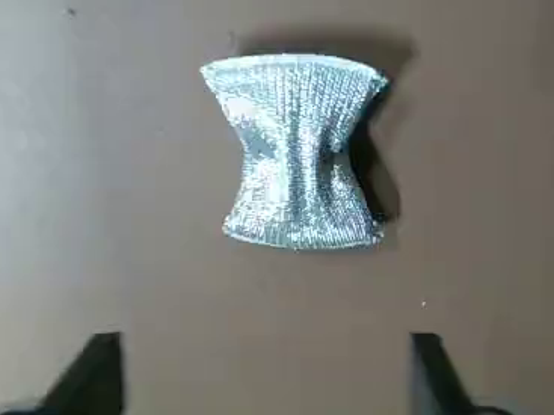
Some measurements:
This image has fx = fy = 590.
How far would the fingers have to move in a straight line to touch the silver sponge cloth at (296, 151)?
=> 6.6 inches
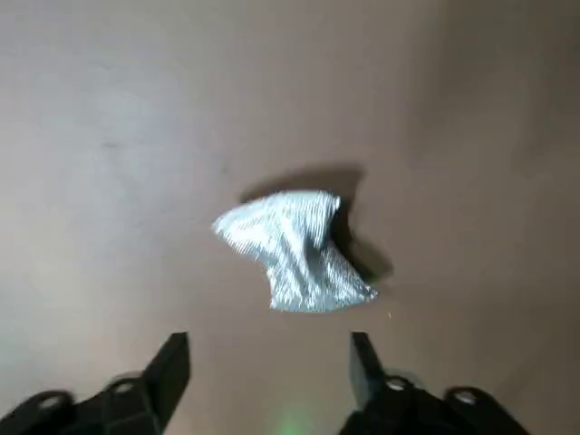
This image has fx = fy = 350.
How far would the fingers have to move in a straight line to touch the silver sponge cloth at (294, 255)?
=> 4.5 inches
